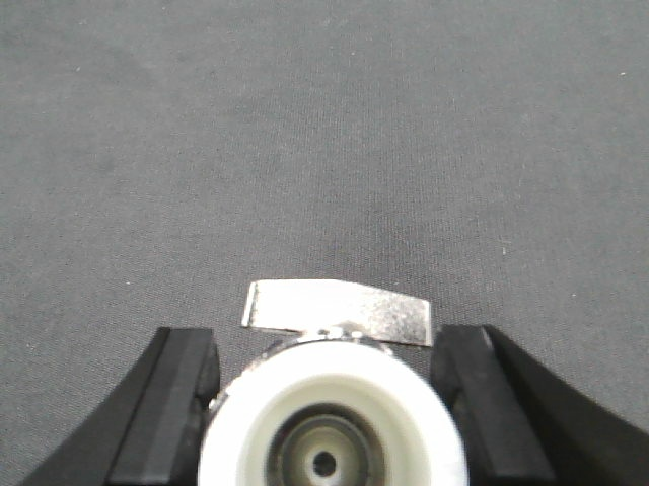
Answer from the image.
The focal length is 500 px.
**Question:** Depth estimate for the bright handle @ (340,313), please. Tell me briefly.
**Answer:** Somewhere near 12.6 cm.

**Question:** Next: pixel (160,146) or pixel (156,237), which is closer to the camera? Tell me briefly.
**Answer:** Pixel (156,237) is closest.

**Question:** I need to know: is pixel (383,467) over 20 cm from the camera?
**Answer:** nope

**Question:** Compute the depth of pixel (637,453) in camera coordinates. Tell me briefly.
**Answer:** The camera is 6.6 cm from pixel (637,453).

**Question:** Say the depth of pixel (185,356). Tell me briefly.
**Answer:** Close to 9.7 cm.

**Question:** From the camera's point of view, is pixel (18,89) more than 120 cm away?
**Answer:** nope

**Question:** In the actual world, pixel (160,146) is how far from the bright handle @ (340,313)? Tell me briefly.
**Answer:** Roughly 37.3 cm in a straight line.

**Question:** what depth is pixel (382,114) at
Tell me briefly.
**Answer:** 45.9 cm.

